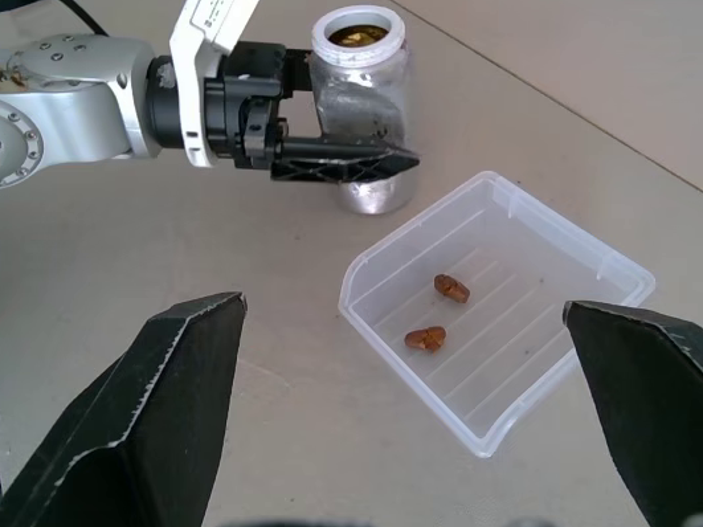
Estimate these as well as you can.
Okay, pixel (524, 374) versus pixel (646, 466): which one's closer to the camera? pixel (646, 466)
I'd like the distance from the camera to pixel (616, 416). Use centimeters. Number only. 8.6
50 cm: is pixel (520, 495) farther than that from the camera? Nope.
